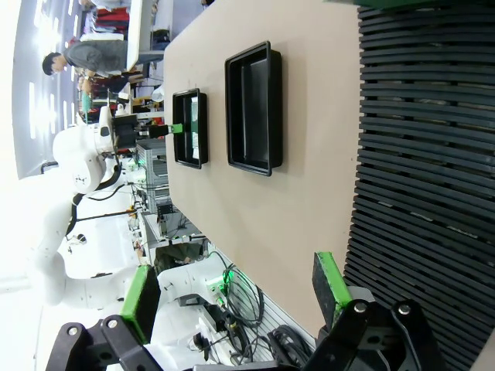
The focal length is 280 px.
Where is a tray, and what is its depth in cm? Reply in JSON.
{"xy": [253, 71], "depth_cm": 43.1}
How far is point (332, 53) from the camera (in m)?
0.284
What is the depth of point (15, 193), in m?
2.833
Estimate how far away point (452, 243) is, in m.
0.180
